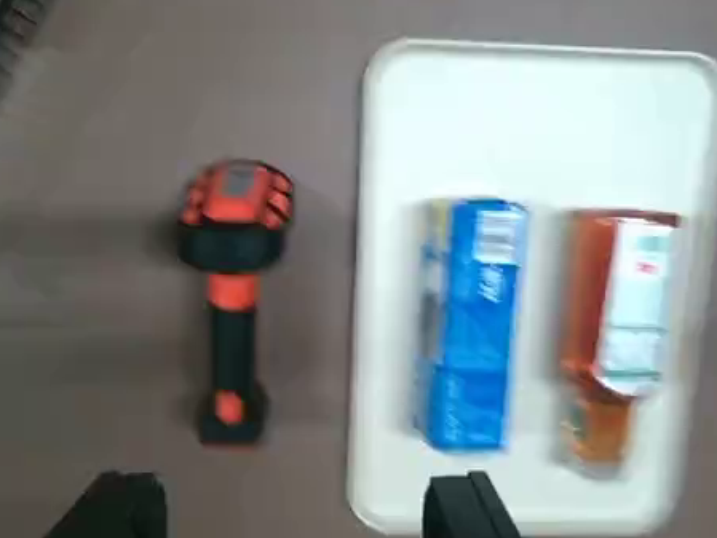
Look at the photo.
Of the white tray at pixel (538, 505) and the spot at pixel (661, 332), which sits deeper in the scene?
The white tray at pixel (538, 505) is more distant.
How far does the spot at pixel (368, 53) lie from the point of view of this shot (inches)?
I'd say 17.6 inches.
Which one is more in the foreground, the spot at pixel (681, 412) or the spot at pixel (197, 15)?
Looks like the spot at pixel (197, 15).
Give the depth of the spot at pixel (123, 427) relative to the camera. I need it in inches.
It's 18.8 inches away.
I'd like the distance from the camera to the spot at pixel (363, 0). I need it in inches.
17.4 inches.
